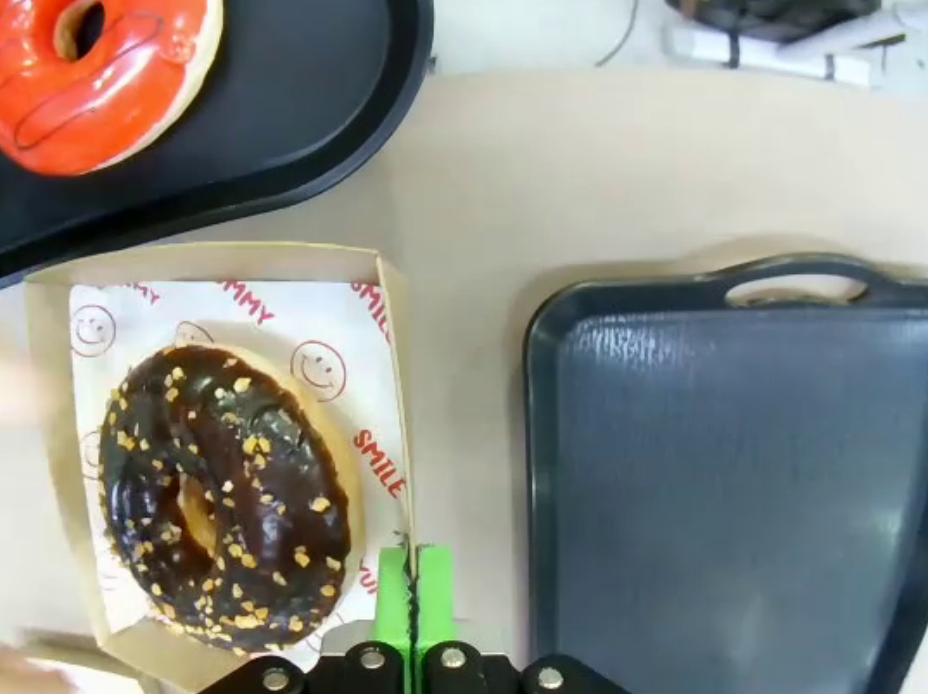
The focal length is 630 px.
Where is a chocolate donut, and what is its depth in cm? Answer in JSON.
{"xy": [230, 480], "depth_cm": 16.6}
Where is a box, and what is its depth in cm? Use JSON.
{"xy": [146, 644], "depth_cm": 20.9}
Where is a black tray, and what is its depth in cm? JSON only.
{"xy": [740, 466], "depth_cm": 30.4}
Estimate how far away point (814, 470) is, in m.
0.301
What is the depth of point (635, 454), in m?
0.307
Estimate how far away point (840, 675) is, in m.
0.348
